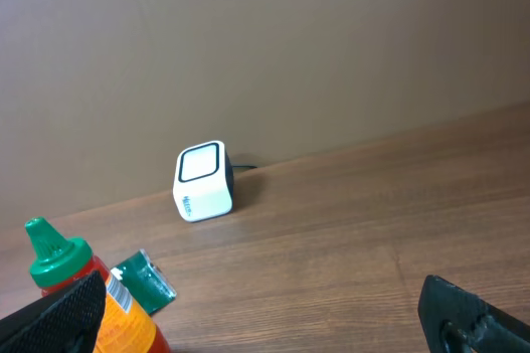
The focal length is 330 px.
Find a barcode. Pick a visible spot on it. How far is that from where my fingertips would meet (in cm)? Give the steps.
Where the fingertips would meet: pixel (261, 290), depth ≈ 9.5 cm
Barcode: pixel (117, 291), depth ≈ 24.1 cm
Ahead = object depth − fingertip depth = 24.1 − 9.5 = 14.6 cm
Right of the fingertips ≈ -10.8 cm
Down from the fingertips ≈ 5.5 cm
Straight-line distance = √(ahead² + right² + down²) = √(14.6² + (-10.8)² + 5.5²) = 19.0 cm
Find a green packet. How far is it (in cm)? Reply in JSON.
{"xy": [137, 273], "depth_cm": 44.0}
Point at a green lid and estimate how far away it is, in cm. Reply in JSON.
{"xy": [62, 253], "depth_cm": 21.4}
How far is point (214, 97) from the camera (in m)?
0.586
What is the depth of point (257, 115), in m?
0.595
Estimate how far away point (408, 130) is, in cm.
58.6
